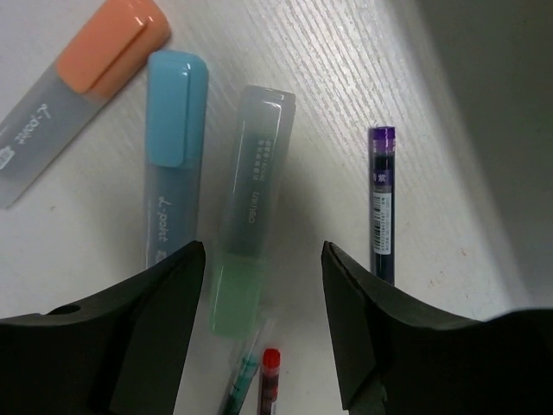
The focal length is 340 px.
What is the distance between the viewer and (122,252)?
17.0cm

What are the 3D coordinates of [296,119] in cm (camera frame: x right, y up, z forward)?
(0.9, 4.1, 15.0)

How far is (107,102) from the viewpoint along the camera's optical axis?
0.487 feet

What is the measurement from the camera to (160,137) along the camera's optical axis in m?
0.137

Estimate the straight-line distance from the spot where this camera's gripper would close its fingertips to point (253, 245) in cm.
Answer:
0.8

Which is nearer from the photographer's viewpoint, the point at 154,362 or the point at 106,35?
the point at 154,362

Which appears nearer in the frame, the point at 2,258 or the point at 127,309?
the point at 127,309

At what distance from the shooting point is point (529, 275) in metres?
0.171

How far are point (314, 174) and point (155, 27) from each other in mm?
88

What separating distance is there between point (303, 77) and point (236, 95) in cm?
3.0

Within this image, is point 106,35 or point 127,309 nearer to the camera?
point 127,309

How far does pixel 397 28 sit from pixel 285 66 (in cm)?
4.9

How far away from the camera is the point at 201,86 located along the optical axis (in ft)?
0.451

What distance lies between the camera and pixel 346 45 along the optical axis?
0.141 metres

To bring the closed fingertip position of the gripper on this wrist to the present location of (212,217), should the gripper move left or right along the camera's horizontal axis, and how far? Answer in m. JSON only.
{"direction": "left", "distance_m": 0.025}

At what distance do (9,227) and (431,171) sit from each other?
20.6 cm

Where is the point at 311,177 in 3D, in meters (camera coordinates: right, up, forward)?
(0.016, 0.016, 0.157)

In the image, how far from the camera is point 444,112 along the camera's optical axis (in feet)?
0.486

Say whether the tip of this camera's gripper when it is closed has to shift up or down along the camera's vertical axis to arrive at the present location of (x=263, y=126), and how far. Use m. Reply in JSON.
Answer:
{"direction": "up", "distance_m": 0.054}

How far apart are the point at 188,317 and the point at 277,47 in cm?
11.4

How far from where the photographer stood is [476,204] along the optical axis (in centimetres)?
16.0

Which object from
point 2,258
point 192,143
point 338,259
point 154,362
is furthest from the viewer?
point 2,258

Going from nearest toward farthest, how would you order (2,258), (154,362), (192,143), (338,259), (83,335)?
(83,335)
(154,362)
(338,259)
(192,143)
(2,258)

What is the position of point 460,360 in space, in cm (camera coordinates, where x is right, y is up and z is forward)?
(2.5, -2.0, 4.5)

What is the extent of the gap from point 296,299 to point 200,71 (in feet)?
0.384

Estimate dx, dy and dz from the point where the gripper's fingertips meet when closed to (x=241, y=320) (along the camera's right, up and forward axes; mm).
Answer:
(-11, -35, 14)

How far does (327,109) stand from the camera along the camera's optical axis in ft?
0.486
